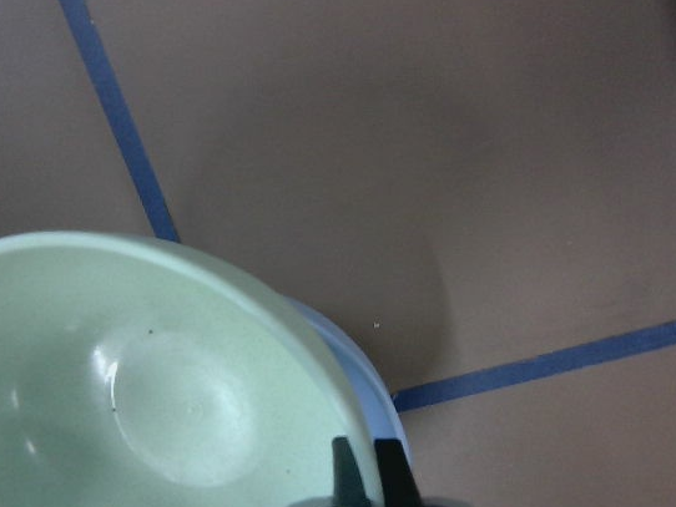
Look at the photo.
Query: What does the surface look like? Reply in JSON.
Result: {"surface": "flat, plain brownish-grey", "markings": "blue lines"}
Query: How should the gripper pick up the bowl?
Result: Pinch it gently by the rim and lift it slowly, keeping it level.
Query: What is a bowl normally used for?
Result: It is normally used for holding or serving food.
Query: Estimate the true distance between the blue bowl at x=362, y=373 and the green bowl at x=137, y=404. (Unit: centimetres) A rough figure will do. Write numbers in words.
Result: nine centimetres
